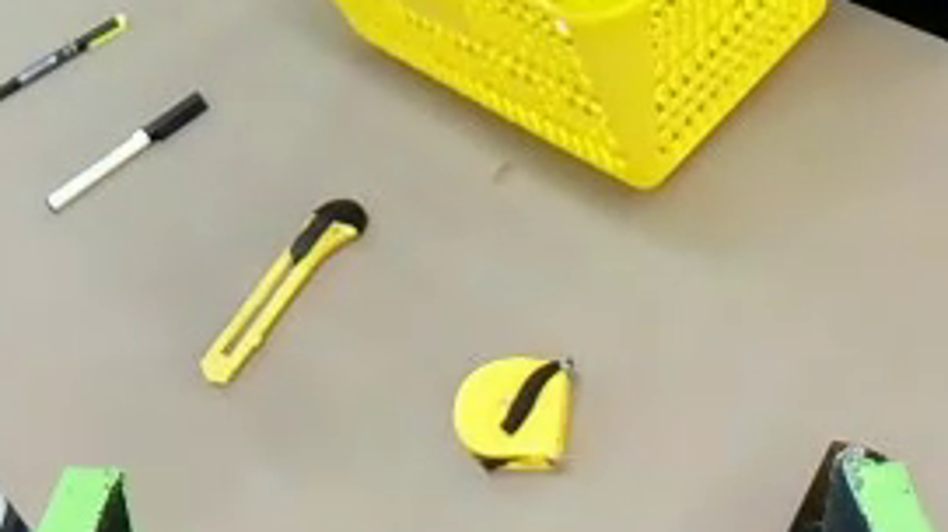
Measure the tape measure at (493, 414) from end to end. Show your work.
Actual size ≈ 6.1 cm
Endpoints: (453, 414), (568, 414)
Size in pixels = 568 − 453 = 115 px
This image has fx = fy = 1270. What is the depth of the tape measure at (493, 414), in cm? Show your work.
Depth = focal length × actual size ÷ size in pixels = 1270 × 6.1 ÷ 115 = 67.4 cm
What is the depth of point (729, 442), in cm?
62.1
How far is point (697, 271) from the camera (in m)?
0.700
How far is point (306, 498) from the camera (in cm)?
66.1
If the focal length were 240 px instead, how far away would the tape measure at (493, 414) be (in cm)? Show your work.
Depth = focal length × actual size ÷ size in pixels = 240 × 6.1 ÷ 115 = 12.7 cm
